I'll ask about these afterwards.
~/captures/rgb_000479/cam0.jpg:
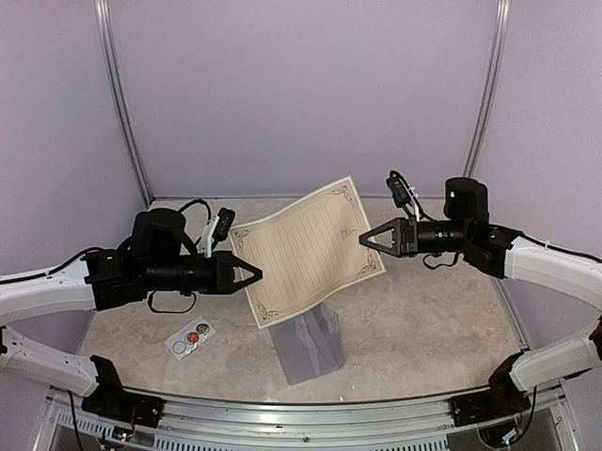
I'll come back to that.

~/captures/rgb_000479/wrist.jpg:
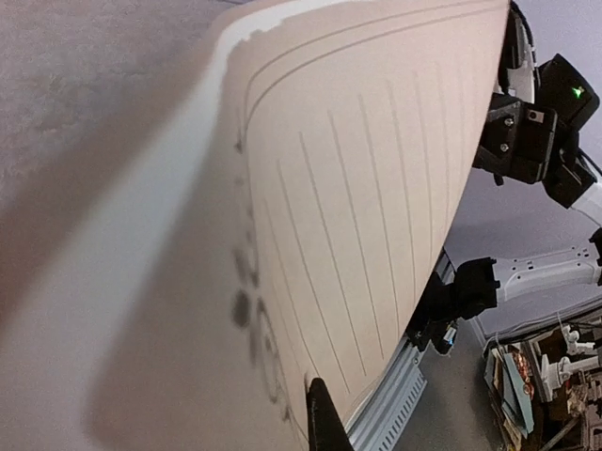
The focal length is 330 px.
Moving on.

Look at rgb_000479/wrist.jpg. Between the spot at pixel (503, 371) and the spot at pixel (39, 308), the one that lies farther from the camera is the spot at pixel (503, 371).
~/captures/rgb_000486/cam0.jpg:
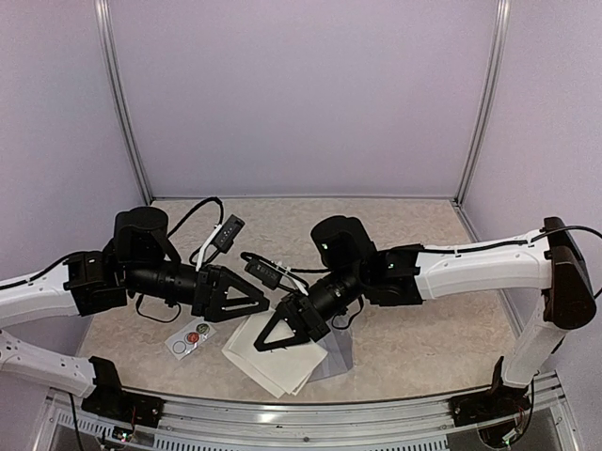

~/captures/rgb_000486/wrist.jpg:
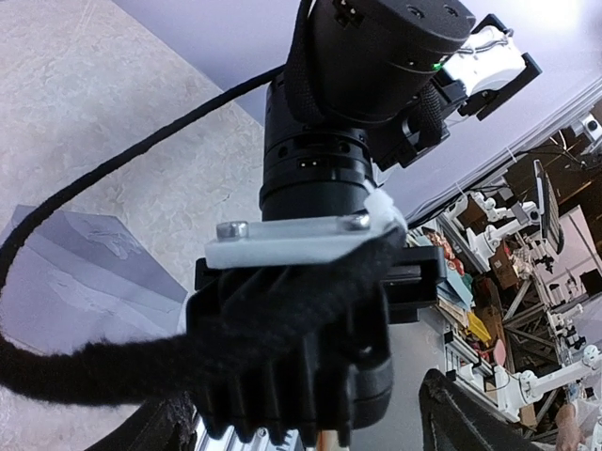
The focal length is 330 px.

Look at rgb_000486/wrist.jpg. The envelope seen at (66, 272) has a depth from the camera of 277mm.
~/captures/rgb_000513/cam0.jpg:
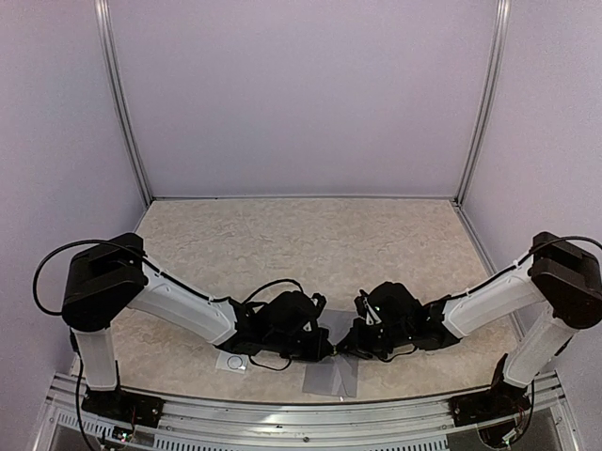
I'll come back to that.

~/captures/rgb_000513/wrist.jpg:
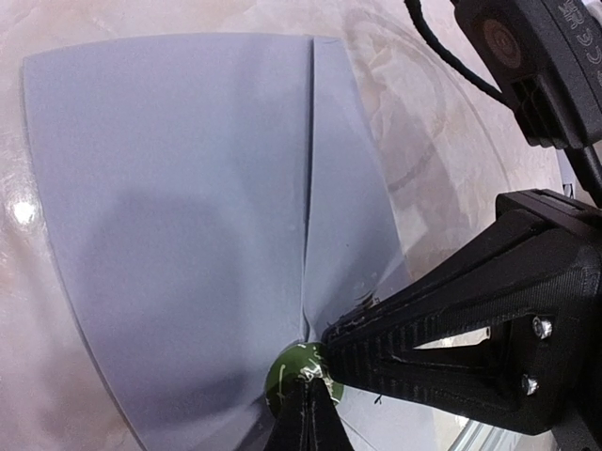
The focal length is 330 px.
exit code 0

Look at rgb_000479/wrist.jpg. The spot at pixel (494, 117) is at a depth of 209mm.
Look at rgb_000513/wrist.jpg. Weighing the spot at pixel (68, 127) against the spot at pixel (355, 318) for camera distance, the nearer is the spot at pixel (68, 127).
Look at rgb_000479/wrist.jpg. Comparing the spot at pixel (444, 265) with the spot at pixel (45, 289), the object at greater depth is the spot at pixel (444, 265).
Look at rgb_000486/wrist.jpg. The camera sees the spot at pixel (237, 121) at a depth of 633mm.
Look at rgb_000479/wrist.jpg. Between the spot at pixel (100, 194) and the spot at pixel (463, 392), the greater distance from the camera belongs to the spot at pixel (463, 392).
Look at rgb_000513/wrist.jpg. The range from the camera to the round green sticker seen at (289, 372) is 93mm.
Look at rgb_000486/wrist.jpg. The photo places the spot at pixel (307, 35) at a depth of 122mm.
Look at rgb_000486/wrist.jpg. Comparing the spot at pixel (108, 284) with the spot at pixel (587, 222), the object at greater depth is the spot at pixel (587, 222).
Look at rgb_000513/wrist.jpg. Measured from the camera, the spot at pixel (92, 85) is 67mm away.
